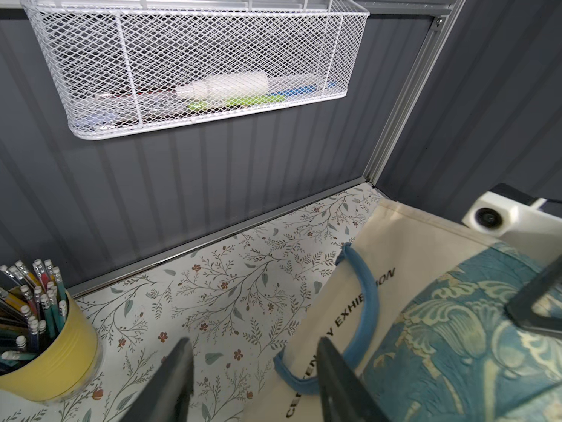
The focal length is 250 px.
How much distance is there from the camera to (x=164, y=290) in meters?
0.507

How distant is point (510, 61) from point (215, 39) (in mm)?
621

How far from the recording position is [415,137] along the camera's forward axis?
0.774 metres

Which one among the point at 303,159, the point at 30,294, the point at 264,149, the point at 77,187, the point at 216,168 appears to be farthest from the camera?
the point at 303,159

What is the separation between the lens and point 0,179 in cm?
30.5

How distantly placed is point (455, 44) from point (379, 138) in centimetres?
26.7

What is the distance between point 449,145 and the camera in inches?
28.04

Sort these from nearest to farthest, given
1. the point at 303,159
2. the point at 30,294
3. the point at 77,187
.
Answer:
the point at 30,294 → the point at 77,187 → the point at 303,159

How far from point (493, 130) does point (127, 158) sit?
0.775m

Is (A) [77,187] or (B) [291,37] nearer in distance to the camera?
(B) [291,37]

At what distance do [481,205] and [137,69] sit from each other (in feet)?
1.190

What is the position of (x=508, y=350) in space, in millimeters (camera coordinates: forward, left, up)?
(170, -134, -78)

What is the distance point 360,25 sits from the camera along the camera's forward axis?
0.367 m

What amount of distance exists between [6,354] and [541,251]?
49.8 centimetres

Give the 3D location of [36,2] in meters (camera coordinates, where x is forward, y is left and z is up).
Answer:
(0.219, 0.240, 0.191)

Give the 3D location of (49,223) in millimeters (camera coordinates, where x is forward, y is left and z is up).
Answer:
(382, 386, -20)

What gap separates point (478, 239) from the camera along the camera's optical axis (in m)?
0.212

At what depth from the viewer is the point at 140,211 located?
0.478m

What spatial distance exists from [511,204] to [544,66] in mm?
493

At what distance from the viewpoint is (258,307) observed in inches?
20.58

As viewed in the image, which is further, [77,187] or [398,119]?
[398,119]

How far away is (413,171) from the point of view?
2.651 ft

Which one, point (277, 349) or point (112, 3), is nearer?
point (112, 3)
